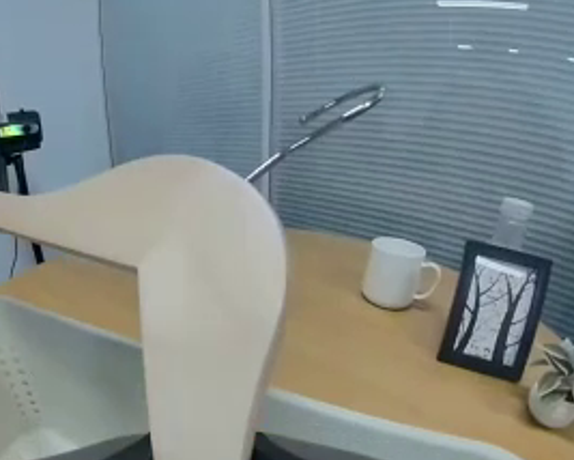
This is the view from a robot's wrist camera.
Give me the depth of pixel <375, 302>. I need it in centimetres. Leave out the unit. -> 49.8
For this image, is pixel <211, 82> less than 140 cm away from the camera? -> Yes
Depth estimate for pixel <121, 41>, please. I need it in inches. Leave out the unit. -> 52.9
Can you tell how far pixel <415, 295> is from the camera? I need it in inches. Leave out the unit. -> 19.2
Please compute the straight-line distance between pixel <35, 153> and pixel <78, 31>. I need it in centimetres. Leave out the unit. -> 70.0
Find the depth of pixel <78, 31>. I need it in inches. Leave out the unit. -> 55.2
